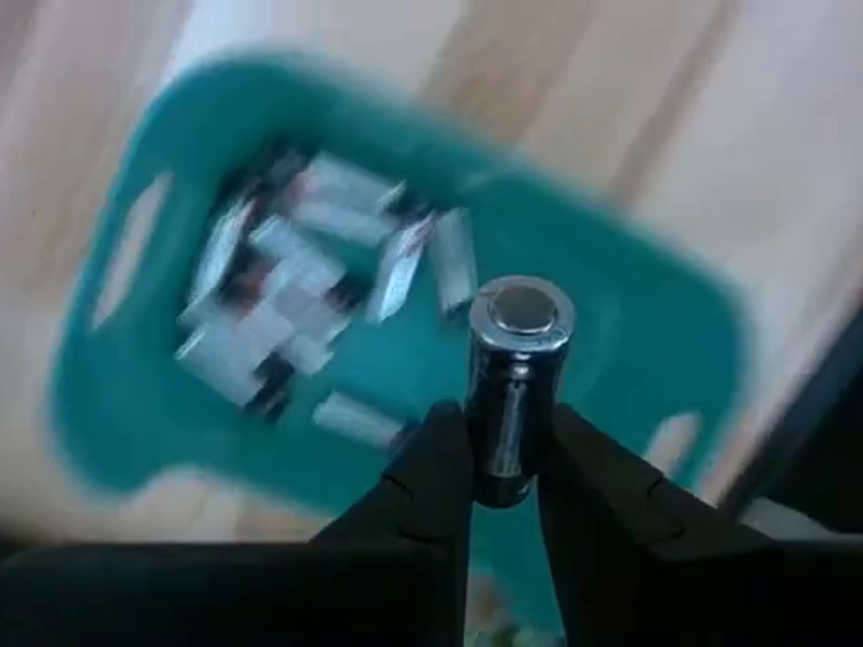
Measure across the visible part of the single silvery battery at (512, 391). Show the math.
Real size ≈ 1.2 cm
Edge pixels: (468, 390), (556, 393)
Apparent size = sqrt((556 - 468)^2 + (393 - 390)^2) = 88 px
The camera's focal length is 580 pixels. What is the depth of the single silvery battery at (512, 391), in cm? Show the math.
Distance = focal length * real size / apparent size = 580 * 1.2 / 88 = 7.9 cm
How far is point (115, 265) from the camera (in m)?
0.23
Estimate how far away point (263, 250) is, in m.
0.24
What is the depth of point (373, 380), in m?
0.26
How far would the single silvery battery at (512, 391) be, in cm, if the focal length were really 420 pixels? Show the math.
Distance = focal length * real size / apparent size = 420 * 1.2 / 88 = 5.7 cm
